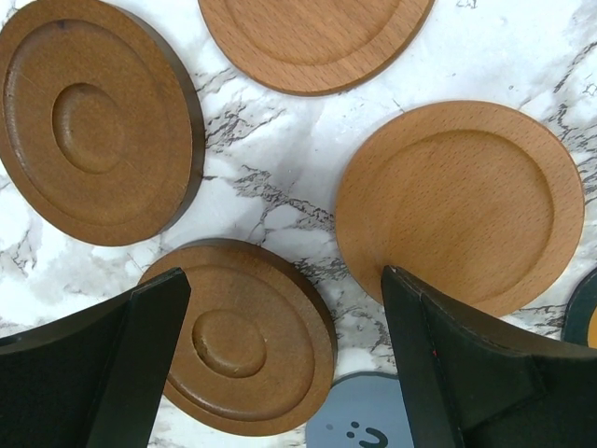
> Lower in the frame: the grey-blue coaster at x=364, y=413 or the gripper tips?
The grey-blue coaster at x=364, y=413
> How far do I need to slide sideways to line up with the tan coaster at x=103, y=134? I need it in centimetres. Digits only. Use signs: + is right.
-8.5
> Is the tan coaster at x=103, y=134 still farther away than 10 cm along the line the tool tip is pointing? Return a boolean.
False
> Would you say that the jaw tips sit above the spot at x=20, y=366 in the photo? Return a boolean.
True
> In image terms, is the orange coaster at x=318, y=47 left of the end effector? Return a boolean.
False
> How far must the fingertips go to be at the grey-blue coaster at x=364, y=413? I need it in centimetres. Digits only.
9.1
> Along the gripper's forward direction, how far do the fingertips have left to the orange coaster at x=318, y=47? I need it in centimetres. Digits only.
5.5
